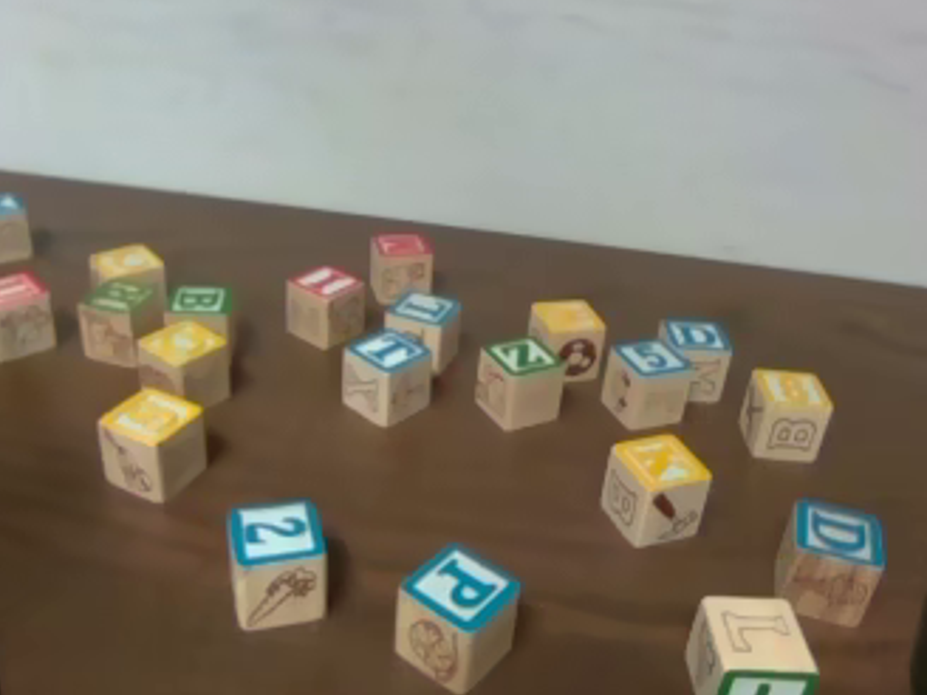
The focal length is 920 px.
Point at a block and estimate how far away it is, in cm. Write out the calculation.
Location: (462, 594)
Opposite edges: (420, 671), (490, 565)
Size in the image = sqrt((490 - 420)^2 + (671 - 565)^2) = 127 px
Actual size: about 4.2 cm
Depth = focal length * actual size / size in the image = 920 * 4.2 / 127 = 30.4 cm
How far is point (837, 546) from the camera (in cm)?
32.6
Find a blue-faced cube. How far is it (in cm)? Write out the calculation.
Location: (832, 549)
Opposite edges: (812, 618), (848, 510)
Size in the image = sqrt((848 - 812)^2 + (618 - 510)^2) = 114 px
Actual size: about 4.2 cm
Depth = focal length * actual size / size in the image = 920 * 4.2 / 114 = 33.9 cm
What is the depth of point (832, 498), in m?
0.402
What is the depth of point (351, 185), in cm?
62.3
